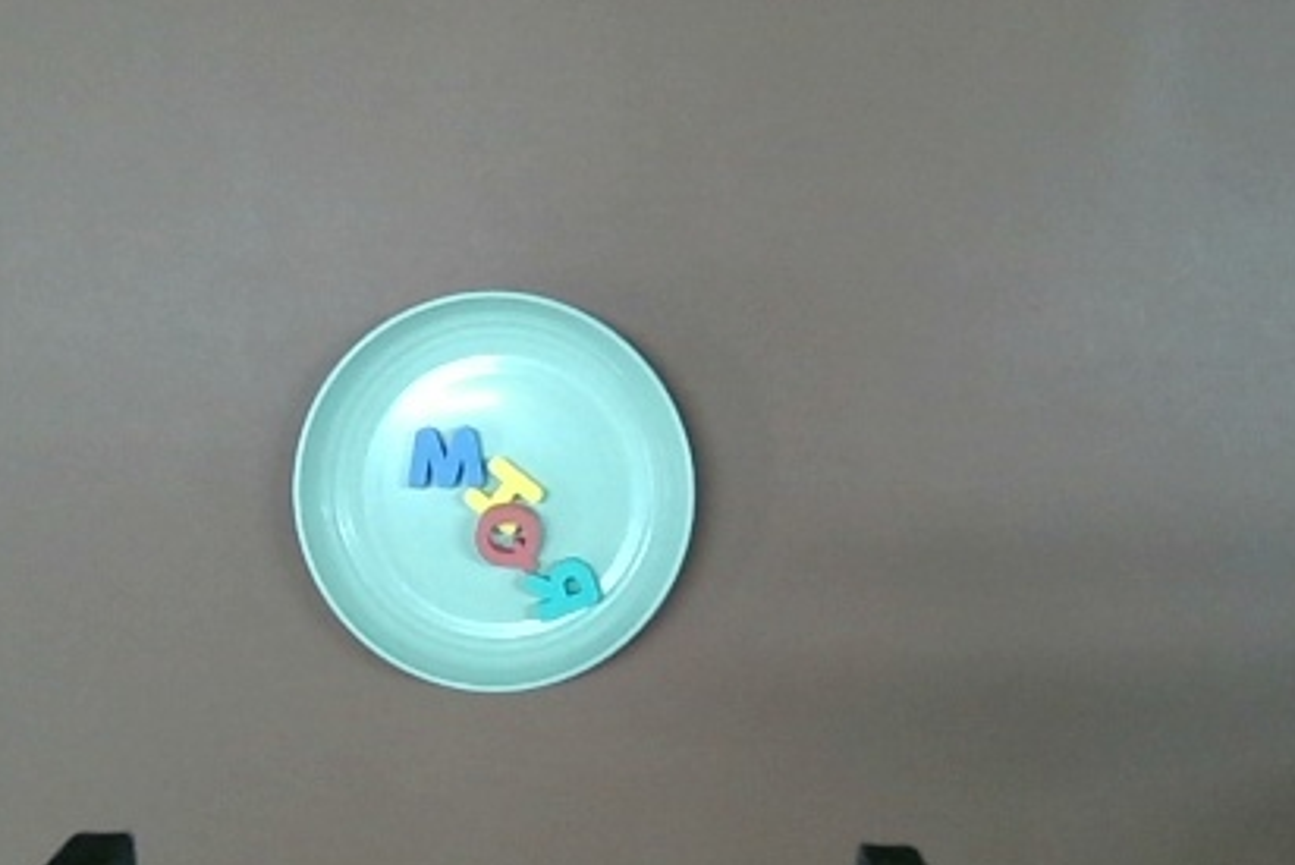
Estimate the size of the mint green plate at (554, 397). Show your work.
Actual size ≈ 19.9 cm
Opposite edges: (293, 492), (693, 492)
Size in the image = 693 − 293 = 400 px
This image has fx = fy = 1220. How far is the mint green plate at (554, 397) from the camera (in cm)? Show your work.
Distance = focal length × actual size ÷ size in the image = 1220 × 19.9 ÷ 400 = 60.7 cm
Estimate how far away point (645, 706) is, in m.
0.63
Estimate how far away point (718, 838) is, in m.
0.64
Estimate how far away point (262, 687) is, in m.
0.64
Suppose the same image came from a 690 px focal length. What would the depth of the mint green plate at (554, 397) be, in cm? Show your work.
Distance = focal length × actual size ÷ size in the image = 690 × 19.9 ÷ 400 = 34.3 cm
